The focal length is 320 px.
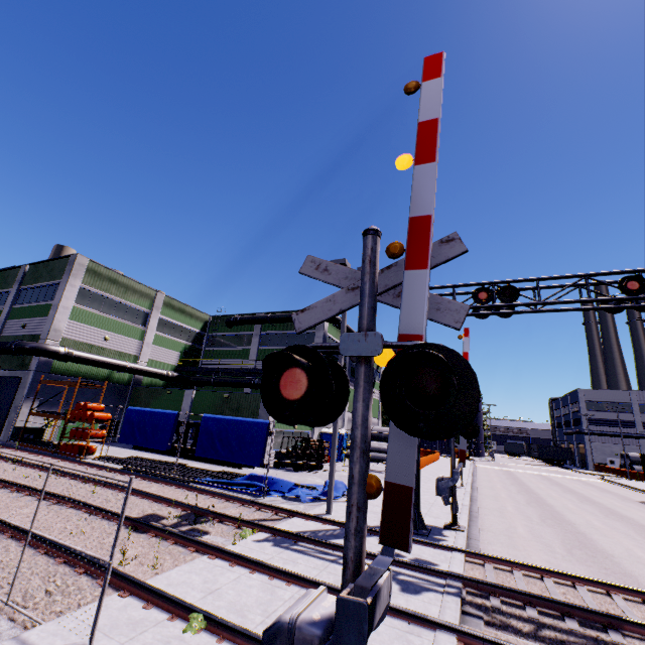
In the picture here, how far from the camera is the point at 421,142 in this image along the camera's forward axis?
3617 millimetres

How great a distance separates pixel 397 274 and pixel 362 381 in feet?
3.91

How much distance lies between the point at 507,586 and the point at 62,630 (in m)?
8.92

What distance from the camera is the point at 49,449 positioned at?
20312 mm

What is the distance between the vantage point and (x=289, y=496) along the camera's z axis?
13.9m

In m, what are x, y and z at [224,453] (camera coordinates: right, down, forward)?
(-4.60, 6.11, 15.09)

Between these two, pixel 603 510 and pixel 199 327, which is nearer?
pixel 603 510

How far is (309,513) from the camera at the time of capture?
11727 mm

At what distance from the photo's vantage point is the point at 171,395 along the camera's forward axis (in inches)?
1138

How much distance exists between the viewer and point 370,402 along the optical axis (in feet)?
9.62

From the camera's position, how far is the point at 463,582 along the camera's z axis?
7.30 metres

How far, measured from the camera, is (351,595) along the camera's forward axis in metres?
2.40

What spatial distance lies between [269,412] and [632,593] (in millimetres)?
10655

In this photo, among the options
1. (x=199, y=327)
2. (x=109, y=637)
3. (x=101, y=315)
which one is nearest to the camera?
(x=109, y=637)

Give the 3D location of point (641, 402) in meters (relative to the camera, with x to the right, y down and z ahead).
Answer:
(59.99, 15.07, 60.66)

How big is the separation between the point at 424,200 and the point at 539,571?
33.8 ft

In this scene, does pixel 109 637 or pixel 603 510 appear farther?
pixel 603 510

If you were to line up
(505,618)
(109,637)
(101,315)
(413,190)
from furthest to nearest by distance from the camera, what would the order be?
(101,315), (505,618), (109,637), (413,190)

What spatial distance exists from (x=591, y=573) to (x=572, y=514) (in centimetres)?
1080

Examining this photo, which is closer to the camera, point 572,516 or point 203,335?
point 572,516

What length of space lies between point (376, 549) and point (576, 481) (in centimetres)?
4163

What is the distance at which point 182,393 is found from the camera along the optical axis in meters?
28.5

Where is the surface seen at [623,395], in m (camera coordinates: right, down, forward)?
(57.86, 14.05, 62.03)
